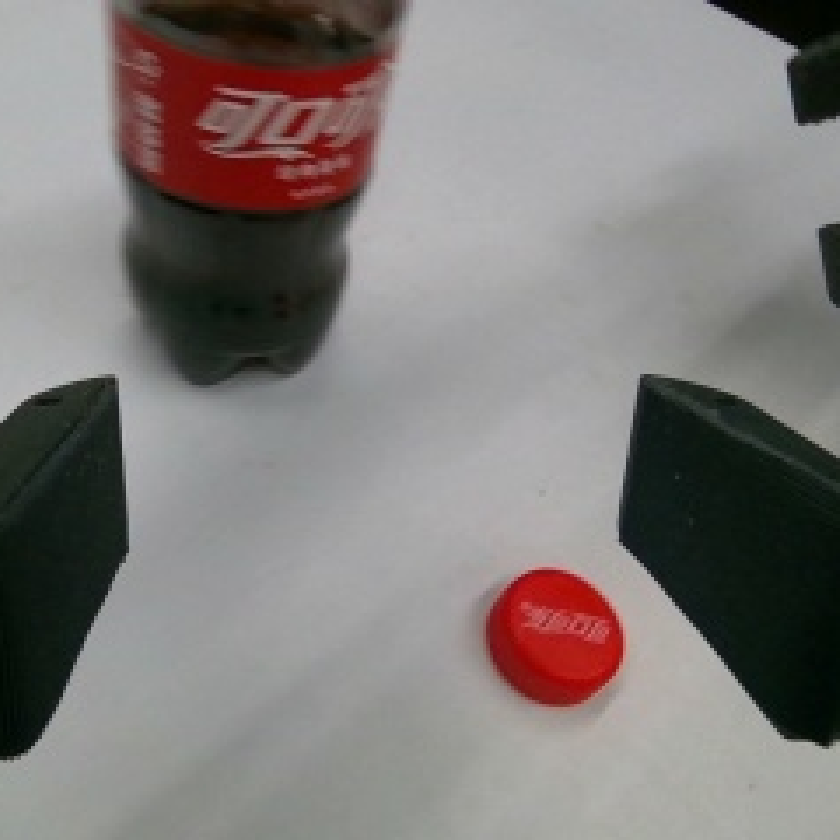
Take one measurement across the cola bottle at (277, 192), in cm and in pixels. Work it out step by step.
Actual size ≈ 5.3 cm
Edge pixels: (127, 192), (362, 192)
Apparent size = 362 − 127 = 235 px
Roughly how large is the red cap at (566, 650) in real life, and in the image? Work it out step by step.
Actual size ≈ 2.8 cm
Edge pixels: (507, 591), (601, 685)
Apparent size = √((601 − 507)² + (685 − 591)²) = 133 px
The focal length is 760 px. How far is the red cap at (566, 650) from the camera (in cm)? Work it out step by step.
Distance from the camera = focal length × actual size / apparent size = 760 × 2.8 / 133 = 16.0 cm
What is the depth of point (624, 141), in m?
0.33
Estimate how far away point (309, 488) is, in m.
0.20
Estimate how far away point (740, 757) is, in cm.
17.3
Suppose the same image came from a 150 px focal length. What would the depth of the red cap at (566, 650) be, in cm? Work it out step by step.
Distance from the camera = focal length × actual size / apparent size = 150 × 2.8 / 133 = 3.2 cm
